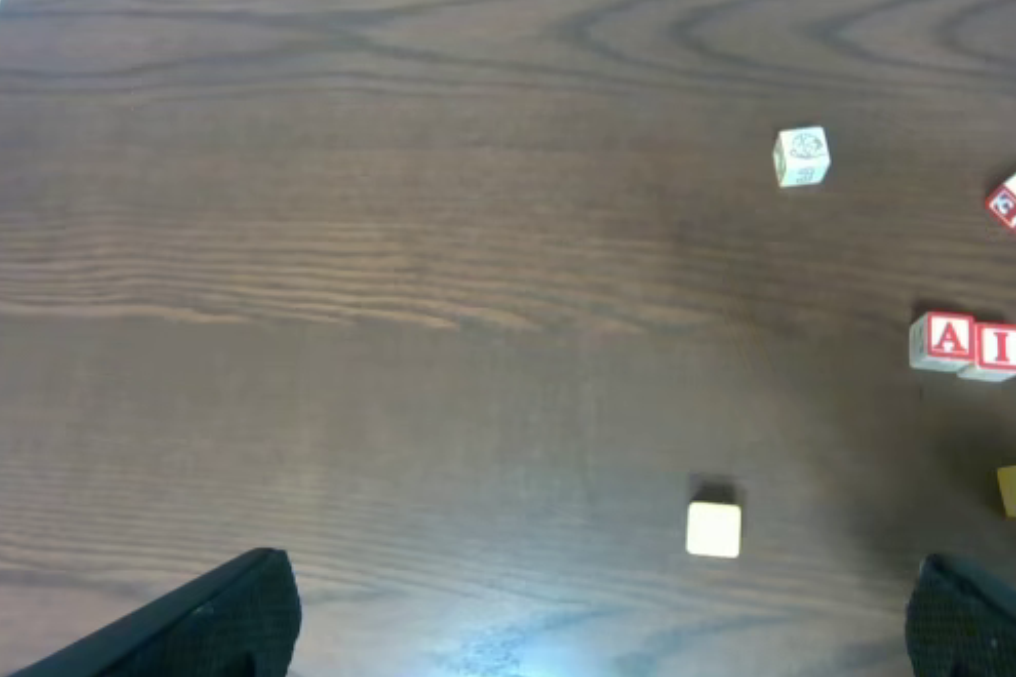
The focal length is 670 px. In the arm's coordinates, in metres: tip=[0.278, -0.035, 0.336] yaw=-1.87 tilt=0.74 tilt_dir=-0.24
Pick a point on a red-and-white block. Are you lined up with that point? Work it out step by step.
Red-and-white block: pixel (945, 329)
Where the gripper would land if it went straight down: (624, 551)
Offset right in the image ≈ 0.202 m
Offset up in the image ≈ 0.133 m
Image right, in the arm's axes = (cos(yaw), sin(yaw)) = (cos(-1.87), sin(-1.87)) = (-0.295, -0.956)
Image up, in the arm's axes = (-sin(yaw), cos(yaw)) = (0.956, -0.295)
Move = offset right × image right + offset up × image up = 0.202 × (-0.295, -0.956) + 0.133 × (0.956, -0.295) = (0.068, -0.232) m
New position = tip + move = (0.278, -0.035) + (0.068, -0.232) = (0.346, -0.267) m
Length of the move = √(0.068² + (-0.232)²) = 0.242 m
Lined up (within 0.02 m)? 0.242 ≥ 0.02, so no
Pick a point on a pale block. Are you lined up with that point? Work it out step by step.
Pale block: pixel (711, 515)
Where the gripper would land if it went straight down: (624, 551)
Offset right in the image ≈ 0.052 m
Offset up in the image ≈ 0.021 m
Image right, in the arm's axes = (cos(yaw), sin(yaw)) = (cos(-1.87), sin(-1.87)) = (-0.295, -0.956)
Image up, in the arm's axes = (-sin(yaw), cos(yaw)) = (0.956, -0.295)
Move = offset right × image right + offset up × image up = 0.052 × (-0.295, -0.956) + 0.021 × (0.956, -0.295) = (0.005, -0.056) m
New position = tip + move = (0.278, -0.035) + (0.005, -0.056) = (0.283, -0.091) m
Length of the move = √(0.005² + (-0.056)²) = 0.056 m
Lined up (within 0.02 m)? 0.056 ≥ 0.02, so no
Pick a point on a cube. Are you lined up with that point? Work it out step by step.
Cube: pixel (803, 161)
Where the gripper would land if it went straight down: (624, 551)
Offset right in the image ≈ 0.124 m
Offset up in the image ≈ 0.256 m
Image right, in the arm's axes = (cos(yaw), sin(yaw)) = (cos(-1.87), sin(-1.87)) = (-0.295, -0.956)
Image up, in the arm's axes = (-sin(yaw), cos(yaw)) = (0.956, -0.295)
Move = offset right × image right + offset up × image up = 0.124 × (-0.295, -0.956) + 0.256 × (0.956, -0.295) = (0.208, -0.194) m
New position = tip + move = (0.278, -0.035) + (0.208, -0.194) = (0.486, -0.229) m
Length of the move = √(0.208² + (-0.194)²) = 0.284 m
Lined up (within 0.02 m)? 0.284 ≥ 0.02, so no
